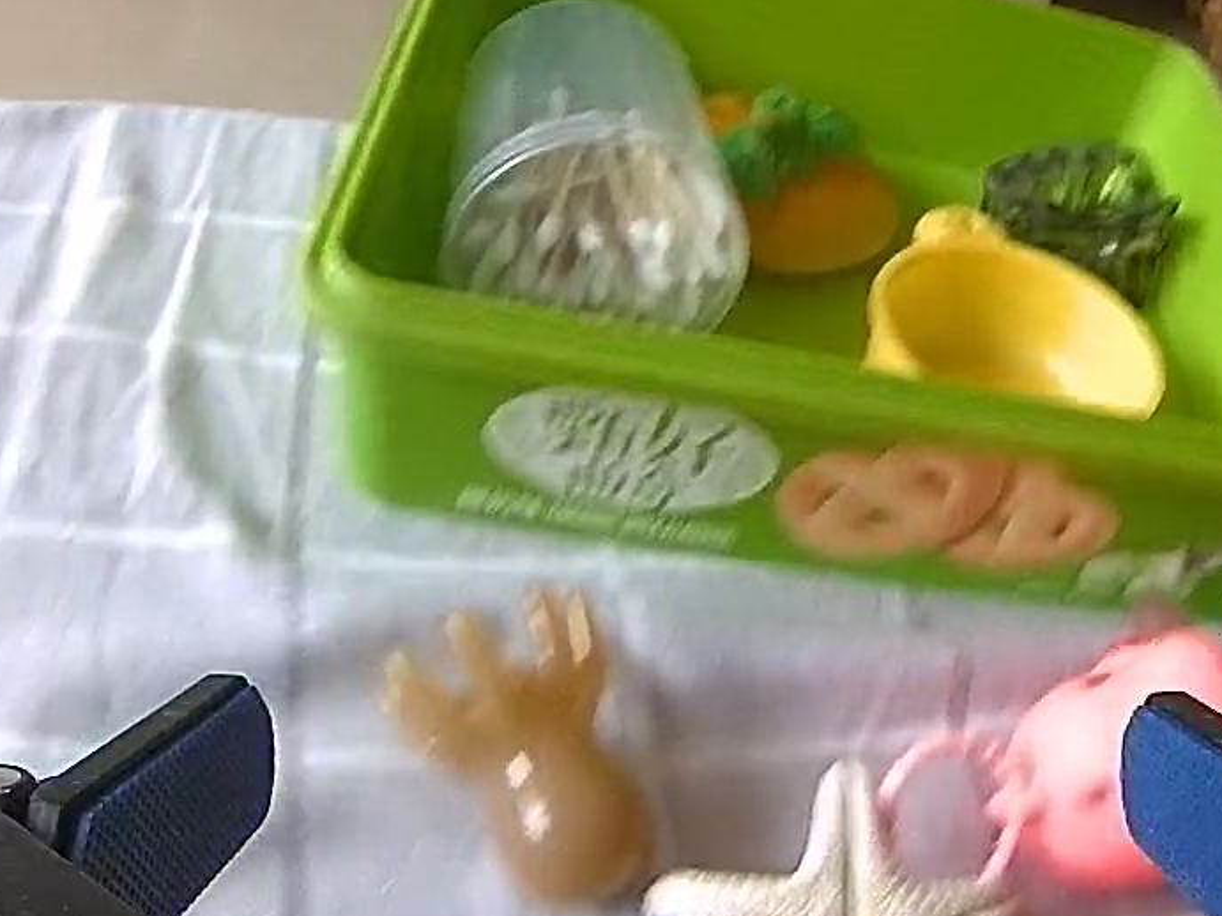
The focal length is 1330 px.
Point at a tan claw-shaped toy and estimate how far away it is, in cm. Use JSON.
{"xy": [534, 734], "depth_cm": 22.9}
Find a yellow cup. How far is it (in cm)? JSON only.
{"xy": [1021, 310], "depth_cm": 35.5}
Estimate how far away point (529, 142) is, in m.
0.284
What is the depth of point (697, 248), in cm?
30.5
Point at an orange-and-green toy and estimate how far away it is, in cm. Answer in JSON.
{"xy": [809, 177], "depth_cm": 38.3}
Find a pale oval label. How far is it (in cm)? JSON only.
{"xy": [632, 451], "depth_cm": 27.2}
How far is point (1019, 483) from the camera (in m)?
0.277
